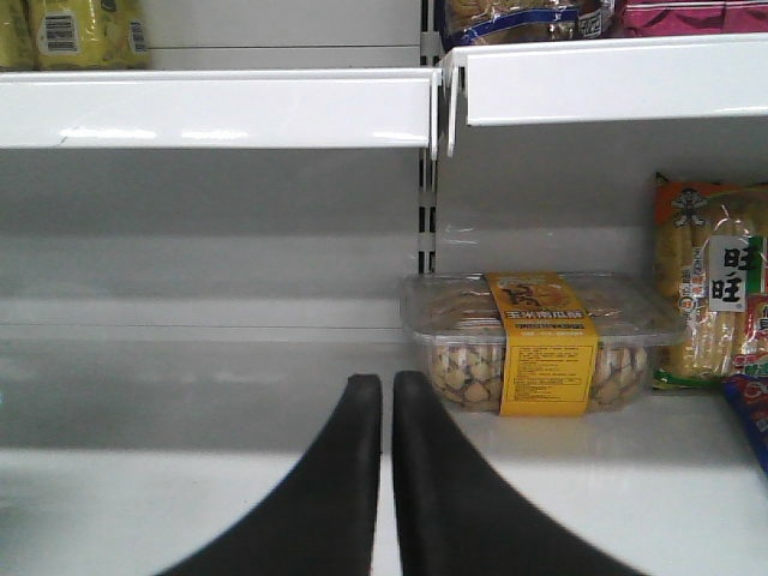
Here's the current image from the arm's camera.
The yellow label at <539, 342> is approximately 7 cm in width.
Along the camera's viewing axis, the yellow label at <539, 342> is 48 cm out.
